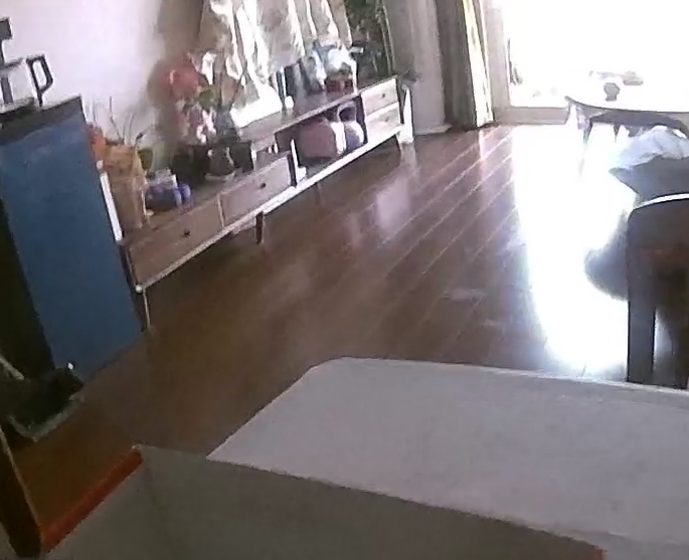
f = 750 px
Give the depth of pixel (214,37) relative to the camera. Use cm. 338
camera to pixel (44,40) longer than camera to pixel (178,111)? No
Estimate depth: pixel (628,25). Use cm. 447
